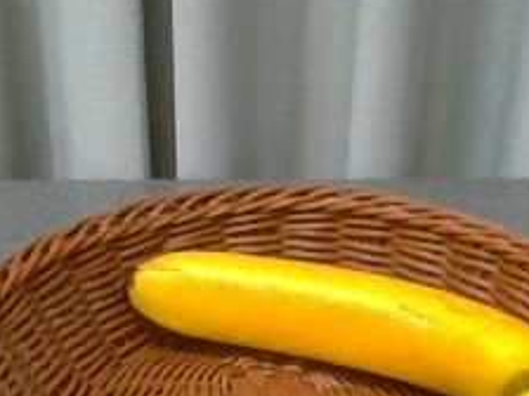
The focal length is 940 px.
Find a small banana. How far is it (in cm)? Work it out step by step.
Pixel: (442, 340)
Endpoints: (340, 364), (366, 271)
Size in pixels = √((366 - 340)² + (364 - 271)²) = 97 px
True size ≈ 3.9 cm
Distance from the camera = focal length · true size / size in pixels = 940 · 3.9 / 97 = 37.8 cm
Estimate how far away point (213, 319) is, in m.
0.394
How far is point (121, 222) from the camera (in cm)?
40.9
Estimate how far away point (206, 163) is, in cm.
64.9
